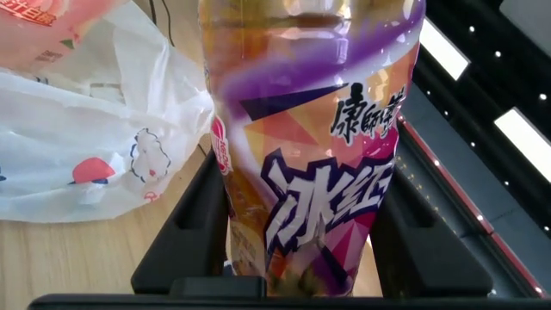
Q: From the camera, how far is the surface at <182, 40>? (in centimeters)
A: approx. 60.1cm
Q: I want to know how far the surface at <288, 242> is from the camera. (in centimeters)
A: approx. 8.4cm
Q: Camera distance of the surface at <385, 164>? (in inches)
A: approx. 3.1in
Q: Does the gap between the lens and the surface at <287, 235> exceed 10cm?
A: no
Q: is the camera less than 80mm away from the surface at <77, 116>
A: no
